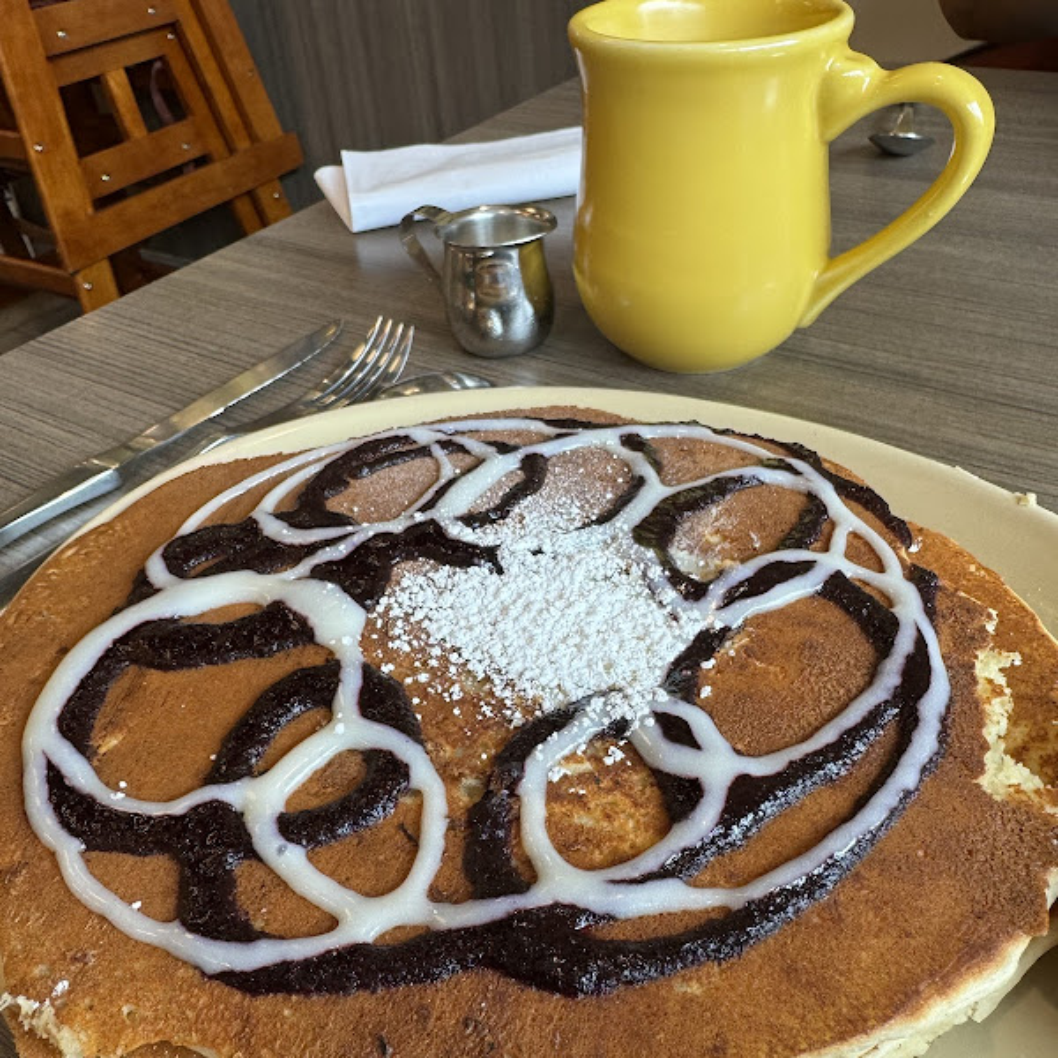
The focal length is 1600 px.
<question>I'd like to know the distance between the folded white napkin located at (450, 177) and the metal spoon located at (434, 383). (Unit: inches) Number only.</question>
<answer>7.0</answer>
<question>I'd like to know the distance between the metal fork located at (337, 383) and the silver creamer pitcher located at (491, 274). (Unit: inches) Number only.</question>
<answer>3.0</answer>
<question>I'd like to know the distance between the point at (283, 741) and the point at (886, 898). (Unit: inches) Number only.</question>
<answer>7.1</answer>
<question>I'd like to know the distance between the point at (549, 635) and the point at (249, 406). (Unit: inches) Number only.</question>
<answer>8.8</answer>
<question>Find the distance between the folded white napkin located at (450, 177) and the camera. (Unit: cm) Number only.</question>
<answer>78.3</answer>
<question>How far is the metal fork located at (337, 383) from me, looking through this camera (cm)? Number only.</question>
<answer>65.8</answer>
